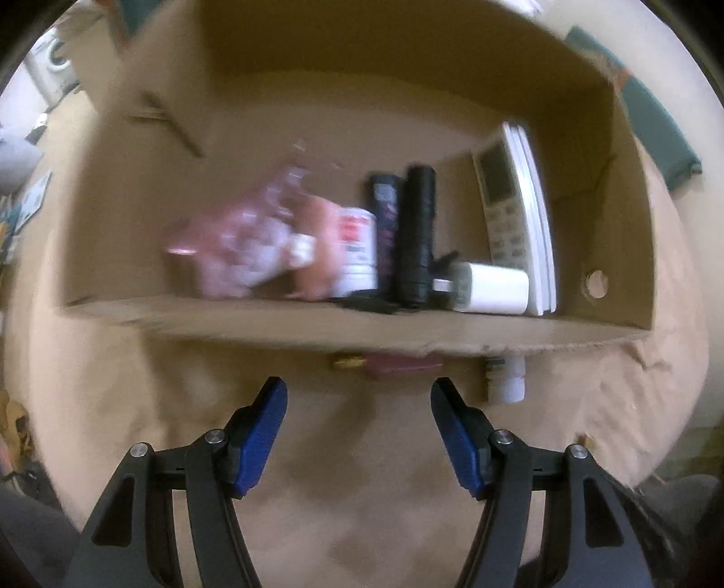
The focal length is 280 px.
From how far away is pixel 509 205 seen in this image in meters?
0.146

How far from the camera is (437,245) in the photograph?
16.9 cm

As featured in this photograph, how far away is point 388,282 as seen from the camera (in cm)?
15.3

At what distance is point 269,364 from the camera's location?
0.141m

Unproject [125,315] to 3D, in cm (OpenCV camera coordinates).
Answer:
(-7.1, 0.2, 6.3)

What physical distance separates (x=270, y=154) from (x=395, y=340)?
149 mm

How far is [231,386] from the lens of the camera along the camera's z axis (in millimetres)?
135

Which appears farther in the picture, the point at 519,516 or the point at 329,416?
the point at 329,416

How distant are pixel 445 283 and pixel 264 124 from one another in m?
0.156

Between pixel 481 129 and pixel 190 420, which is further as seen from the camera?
pixel 481 129

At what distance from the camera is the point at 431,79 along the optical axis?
154 mm

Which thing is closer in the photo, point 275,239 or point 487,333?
point 487,333

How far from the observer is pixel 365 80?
15.7 centimetres

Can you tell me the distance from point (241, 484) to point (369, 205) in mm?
153

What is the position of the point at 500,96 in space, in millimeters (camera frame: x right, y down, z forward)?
(113, -170, 154)

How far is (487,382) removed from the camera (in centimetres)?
16.2

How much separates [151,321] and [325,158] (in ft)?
0.466
